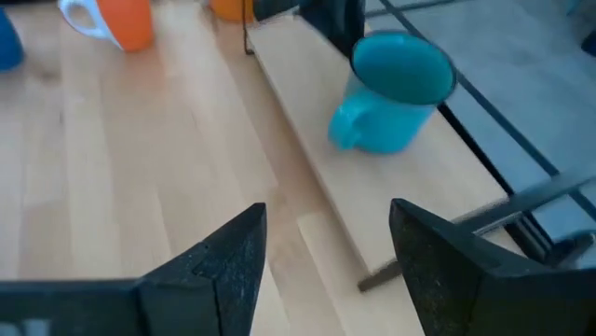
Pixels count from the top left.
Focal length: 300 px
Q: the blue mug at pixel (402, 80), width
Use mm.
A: 90
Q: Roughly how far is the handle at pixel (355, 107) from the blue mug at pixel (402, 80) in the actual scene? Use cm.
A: 8.9
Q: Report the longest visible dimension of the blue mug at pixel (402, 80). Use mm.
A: 137
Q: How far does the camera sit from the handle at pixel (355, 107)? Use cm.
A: 31.0
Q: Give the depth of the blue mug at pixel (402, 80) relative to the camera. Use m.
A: 0.354
